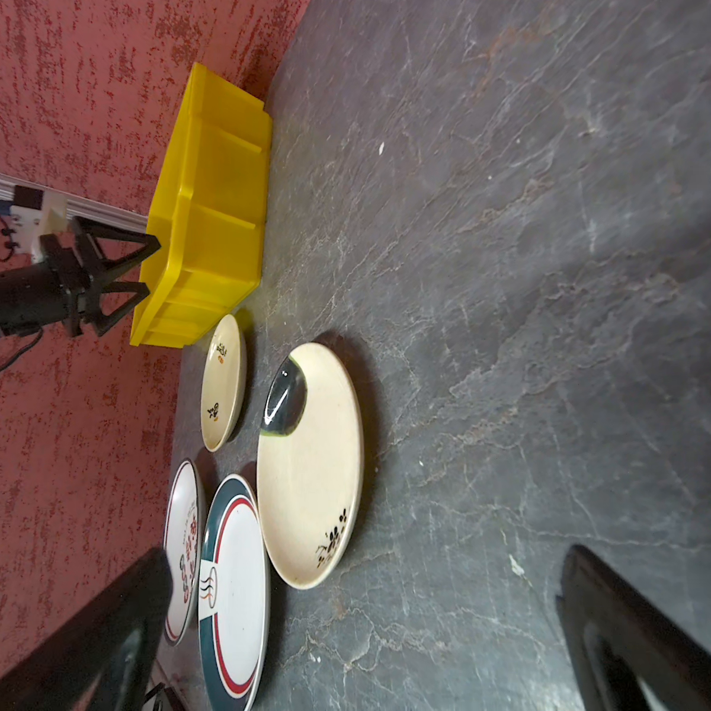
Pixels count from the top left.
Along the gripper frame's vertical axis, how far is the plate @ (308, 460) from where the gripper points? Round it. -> down 12 cm
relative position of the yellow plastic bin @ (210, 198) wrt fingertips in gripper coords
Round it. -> left 16 cm, then up 3 cm, then forward 39 cm
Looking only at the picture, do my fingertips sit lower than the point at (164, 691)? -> no
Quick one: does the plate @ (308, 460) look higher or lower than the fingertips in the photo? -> higher
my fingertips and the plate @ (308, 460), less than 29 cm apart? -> yes
